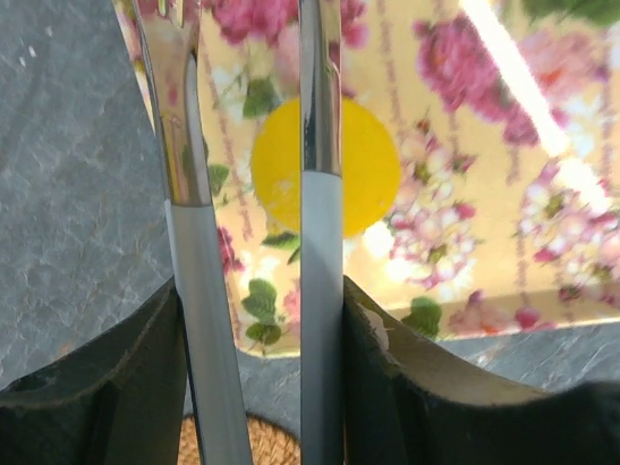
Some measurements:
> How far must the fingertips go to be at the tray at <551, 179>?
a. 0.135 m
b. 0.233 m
a.
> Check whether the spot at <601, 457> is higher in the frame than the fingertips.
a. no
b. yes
a.
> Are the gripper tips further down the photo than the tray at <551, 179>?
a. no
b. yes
b.
